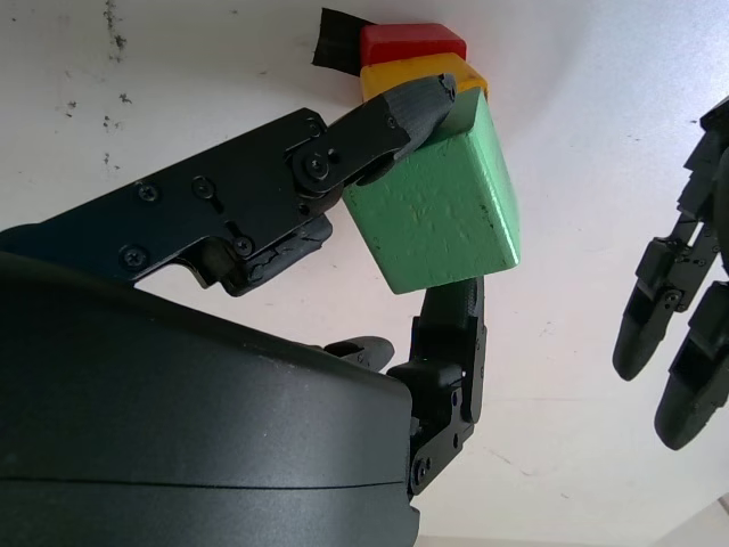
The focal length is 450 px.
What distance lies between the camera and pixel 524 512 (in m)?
0.603

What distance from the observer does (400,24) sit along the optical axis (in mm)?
238

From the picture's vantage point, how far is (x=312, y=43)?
246mm

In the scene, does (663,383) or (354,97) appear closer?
(354,97)

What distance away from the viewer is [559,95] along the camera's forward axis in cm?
27.0

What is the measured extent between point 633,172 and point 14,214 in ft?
1.365

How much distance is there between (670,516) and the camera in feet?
2.116

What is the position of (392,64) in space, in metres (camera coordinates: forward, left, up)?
(0.208, -0.009, 0.098)

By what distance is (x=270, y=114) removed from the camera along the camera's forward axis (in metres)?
0.268

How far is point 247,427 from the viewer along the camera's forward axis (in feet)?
0.206

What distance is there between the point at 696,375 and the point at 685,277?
5.7 centimetres

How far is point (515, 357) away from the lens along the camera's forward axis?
415 millimetres

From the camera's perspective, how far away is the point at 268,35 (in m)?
0.242

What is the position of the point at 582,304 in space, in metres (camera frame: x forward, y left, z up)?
(0.379, -0.177, -0.026)

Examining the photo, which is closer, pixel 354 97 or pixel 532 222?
pixel 354 97

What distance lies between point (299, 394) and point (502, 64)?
0.821 feet

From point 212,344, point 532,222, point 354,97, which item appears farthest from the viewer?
point 532,222

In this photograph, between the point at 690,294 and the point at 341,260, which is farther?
the point at 341,260

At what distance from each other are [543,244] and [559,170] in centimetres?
6.1

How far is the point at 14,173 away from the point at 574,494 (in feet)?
2.214

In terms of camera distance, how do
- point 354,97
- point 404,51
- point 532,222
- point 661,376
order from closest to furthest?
point 404,51 < point 354,97 < point 532,222 < point 661,376

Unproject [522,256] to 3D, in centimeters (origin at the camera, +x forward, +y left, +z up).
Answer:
(34.5, -11.4, 1.4)

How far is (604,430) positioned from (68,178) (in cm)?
55.3
